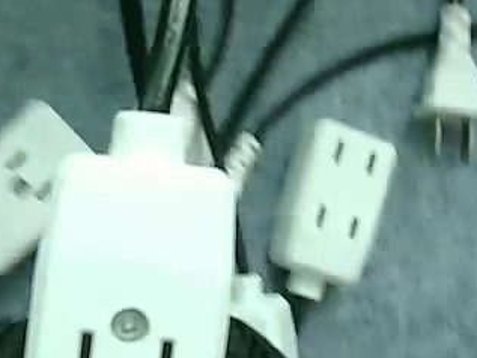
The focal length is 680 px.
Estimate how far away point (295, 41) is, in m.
0.230
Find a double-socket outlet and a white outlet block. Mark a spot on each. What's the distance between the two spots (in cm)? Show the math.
Double-socket outlet: pixel (333, 200), depth: about 21.0 cm
White outlet block: pixel (125, 307), depth: about 11.2 cm
Offset in the image plane: about 6.5 cm
Depth offset = 21.0 - 11.2 = 9.8 cm
Distance = sqrt(offset in the image plane^2 + depth offset^2) = sqrt(6.5^2 + 9.8^2) = 11.8 cm
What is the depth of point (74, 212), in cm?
11.4
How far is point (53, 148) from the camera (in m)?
0.202
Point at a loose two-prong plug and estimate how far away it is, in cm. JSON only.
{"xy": [453, 80], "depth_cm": 22.8}
